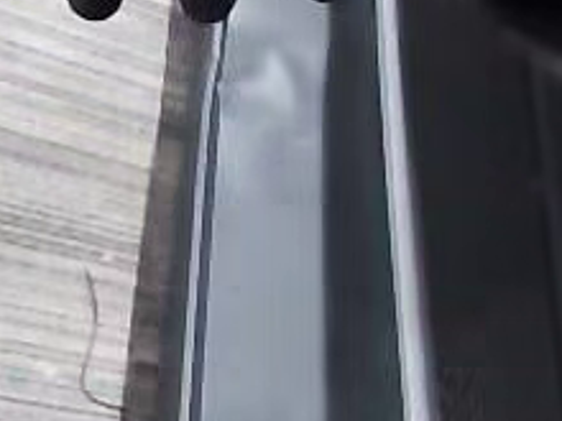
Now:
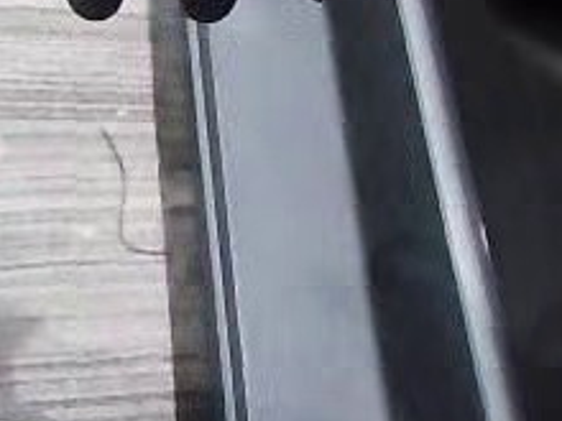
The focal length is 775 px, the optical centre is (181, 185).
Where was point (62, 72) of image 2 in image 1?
[58, 206]
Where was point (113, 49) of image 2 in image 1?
[110, 195]
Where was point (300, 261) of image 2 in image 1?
out of view
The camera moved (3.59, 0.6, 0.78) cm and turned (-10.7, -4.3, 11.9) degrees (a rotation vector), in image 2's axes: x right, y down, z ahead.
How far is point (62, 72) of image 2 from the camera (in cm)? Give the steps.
In image 1: (58, 206)
Lens distortion: small
Without the rotation = (58, 206) rotated by (10.7, 4.3, -11.9) degrees = (108, 81)
Parallax in x = 108 - 62 = 46 px
Pixels from centre = 108 - 181 = -73 px
Depth = (focal length · move right - pixels from centre · move ahead) / parallax = (775 · 3.59 - (-73) · 0.78) / 46 = (2782.25 - (-56.94)) / 46 = 2839.19 / 46 = 61.7 cm
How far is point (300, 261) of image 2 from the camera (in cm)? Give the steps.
In image 1: out of view, so can't triangulate
Depth ≈ 48.2 cm
